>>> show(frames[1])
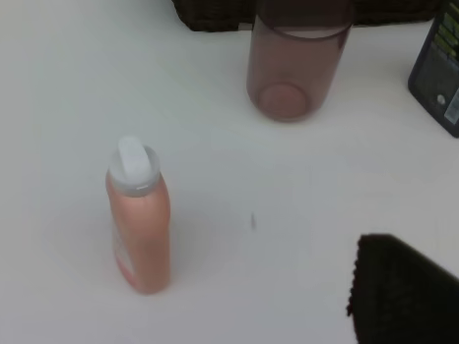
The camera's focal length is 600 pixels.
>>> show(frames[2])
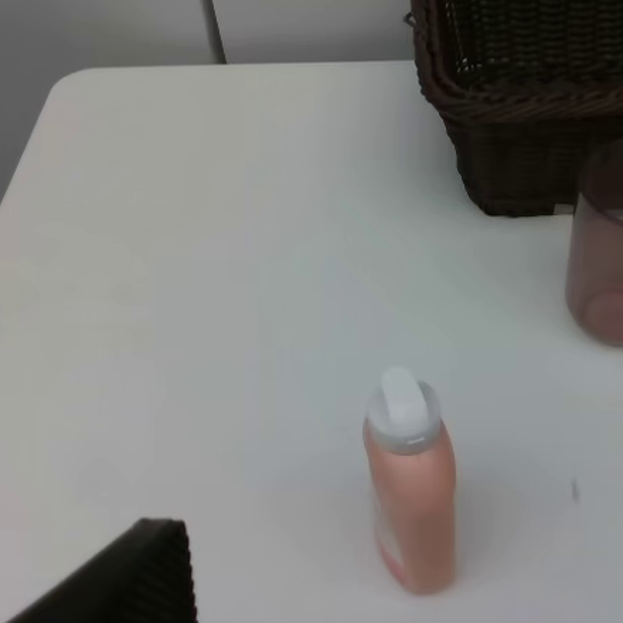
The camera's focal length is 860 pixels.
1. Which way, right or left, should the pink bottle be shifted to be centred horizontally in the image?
left
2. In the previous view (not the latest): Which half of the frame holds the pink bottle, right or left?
left
